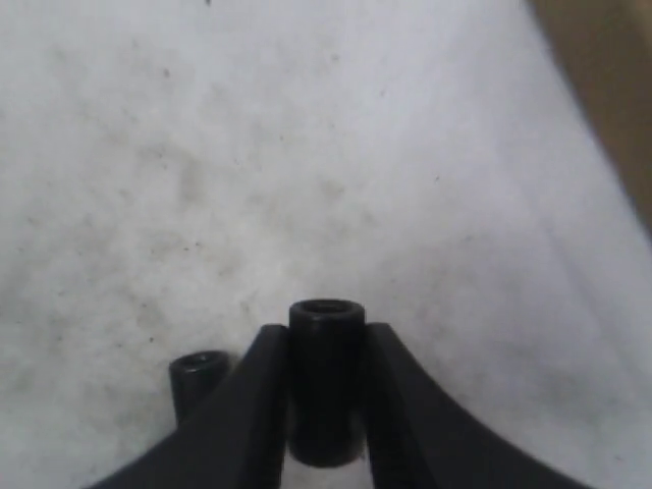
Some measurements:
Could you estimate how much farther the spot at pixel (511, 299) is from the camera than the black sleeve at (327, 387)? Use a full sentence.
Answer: Seen from the camera, the spot at pixel (511, 299) lies further off than the black sleeve at (327, 387) by about 6.5 cm.
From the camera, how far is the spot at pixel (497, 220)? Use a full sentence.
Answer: In camera coordinates, the spot at pixel (497, 220) has a depth of 16.6 cm.
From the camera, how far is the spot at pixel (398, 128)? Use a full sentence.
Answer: The camera is separated from the spot at pixel (398, 128) by 15.8 cm.
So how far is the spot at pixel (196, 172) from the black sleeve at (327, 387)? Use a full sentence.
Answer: The straight-line distance between the spot at pixel (196, 172) and the black sleeve at (327, 387) is 8.2 cm.
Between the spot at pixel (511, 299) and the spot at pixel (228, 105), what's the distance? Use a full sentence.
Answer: The Euclidean distance from the spot at pixel (511, 299) to the spot at pixel (228, 105) measures 11.3 cm.
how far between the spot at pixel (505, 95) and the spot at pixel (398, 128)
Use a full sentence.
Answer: Taking depth into account, the spot at pixel (505, 95) and the spot at pixel (398, 128) are 3.5 cm apart.
